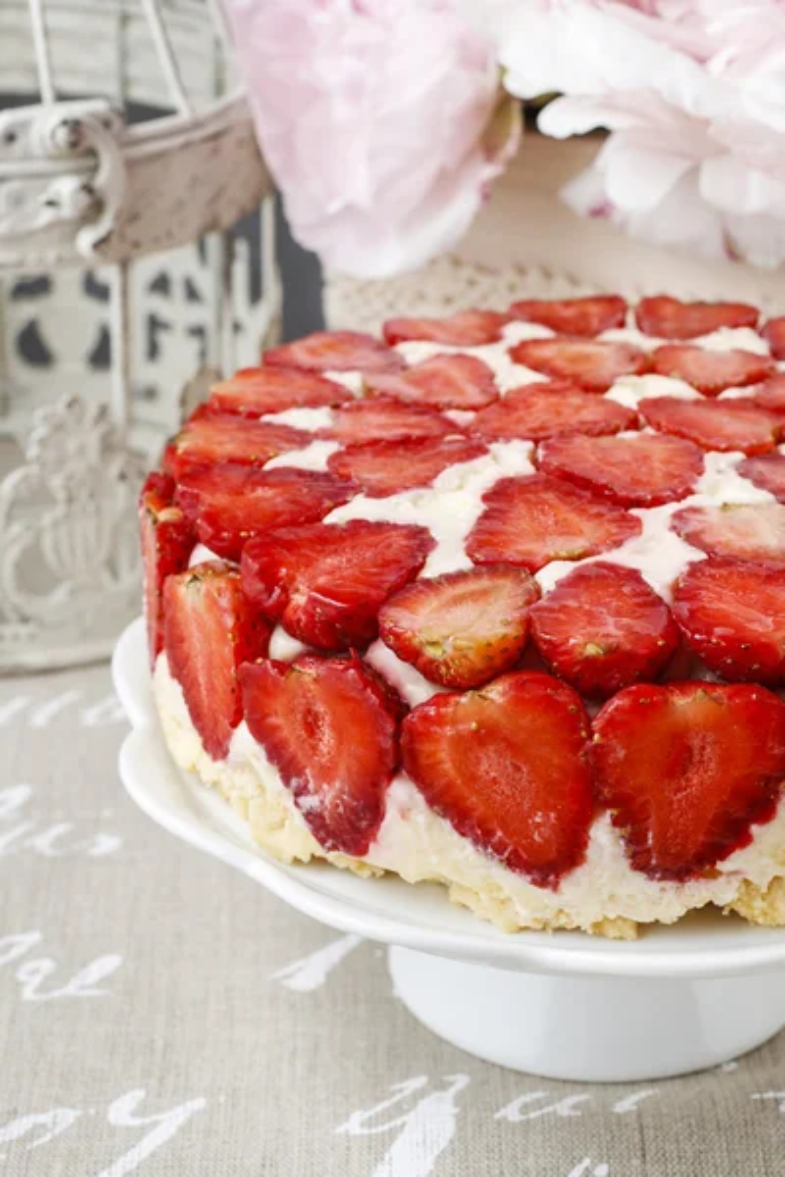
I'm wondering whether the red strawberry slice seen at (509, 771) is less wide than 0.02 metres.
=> no
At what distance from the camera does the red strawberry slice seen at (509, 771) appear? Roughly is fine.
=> Roughly 47 centimetres.
